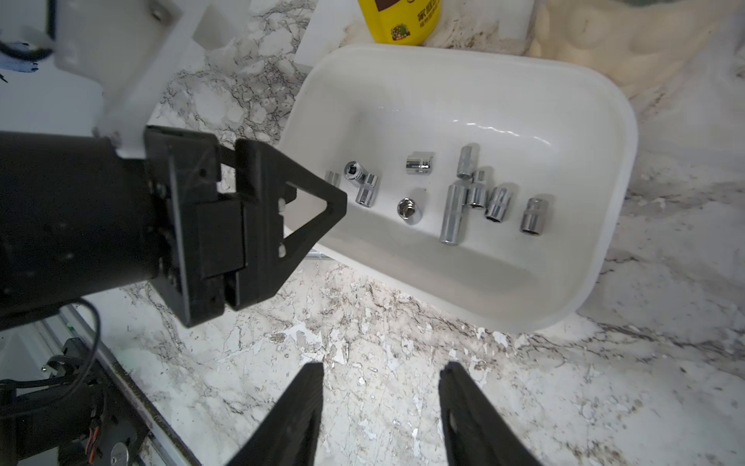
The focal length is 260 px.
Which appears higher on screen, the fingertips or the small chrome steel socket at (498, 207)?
The small chrome steel socket at (498, 207)
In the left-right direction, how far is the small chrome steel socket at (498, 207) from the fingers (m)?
Right: 0.099 meters
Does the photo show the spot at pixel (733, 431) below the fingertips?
Yes
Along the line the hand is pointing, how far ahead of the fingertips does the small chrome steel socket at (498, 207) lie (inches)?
5.3 inches
